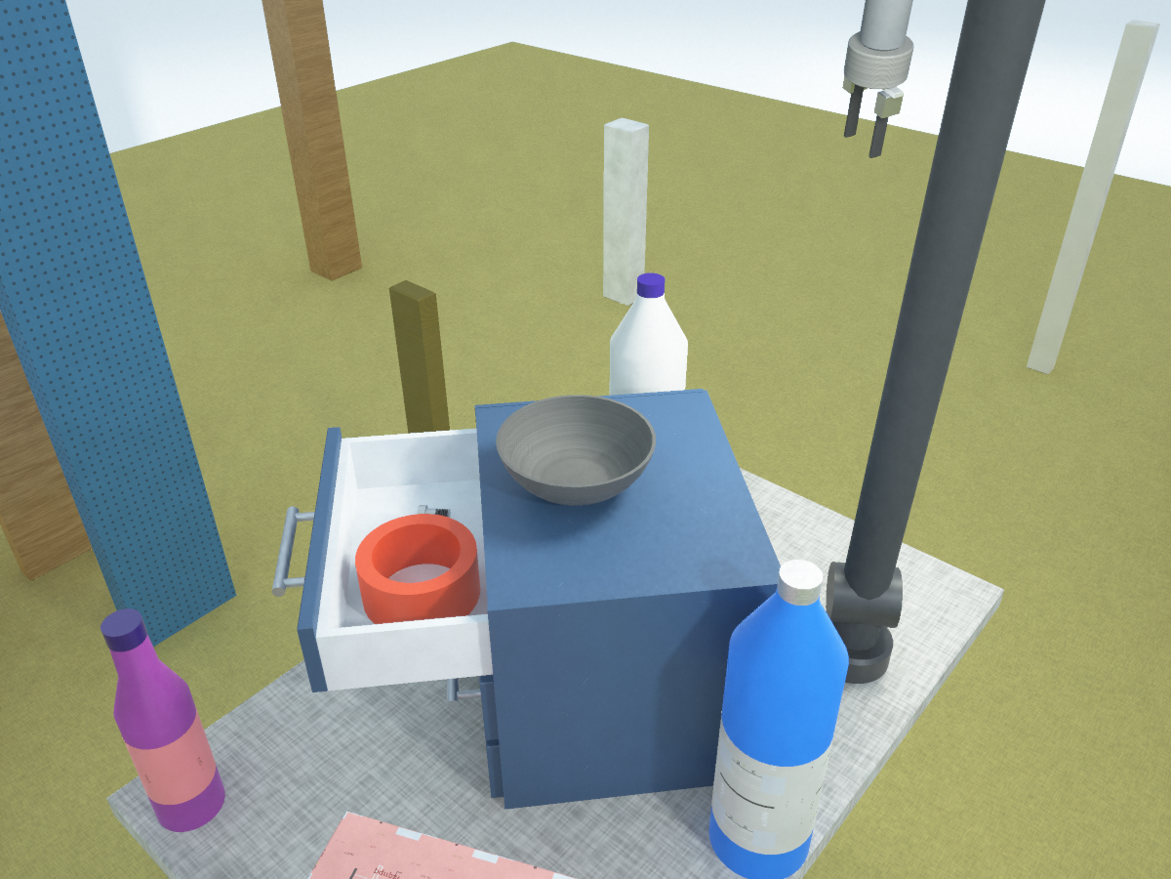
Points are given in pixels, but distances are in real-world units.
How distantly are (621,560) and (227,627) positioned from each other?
1725mm

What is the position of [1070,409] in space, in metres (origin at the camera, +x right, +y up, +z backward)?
(1.453, 0.089, -2.977)

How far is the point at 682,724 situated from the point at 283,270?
330.7 centimetres

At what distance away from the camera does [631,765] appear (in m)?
0.884

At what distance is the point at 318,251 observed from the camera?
3676 mm

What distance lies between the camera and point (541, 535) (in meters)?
0.825

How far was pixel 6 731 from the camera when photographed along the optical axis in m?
2.033

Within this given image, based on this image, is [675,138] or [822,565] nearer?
[822,565]

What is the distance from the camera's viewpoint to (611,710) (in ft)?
2.749

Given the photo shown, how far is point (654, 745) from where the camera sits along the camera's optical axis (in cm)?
87.2

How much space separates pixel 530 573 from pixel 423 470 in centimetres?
25.7

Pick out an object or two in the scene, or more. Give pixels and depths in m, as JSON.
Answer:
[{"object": "bottle", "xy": [161, 729], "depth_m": 0.807}, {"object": "bowl", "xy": [576, 447], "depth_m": 0.914}]

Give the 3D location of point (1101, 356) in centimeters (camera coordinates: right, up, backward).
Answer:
(167.6, 26.8, -322.8)

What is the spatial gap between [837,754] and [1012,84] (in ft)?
2.001

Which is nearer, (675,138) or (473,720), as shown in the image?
(473,720)

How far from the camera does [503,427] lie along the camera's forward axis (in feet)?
2.862

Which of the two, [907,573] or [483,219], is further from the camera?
[483,219]

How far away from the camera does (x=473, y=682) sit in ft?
3.344
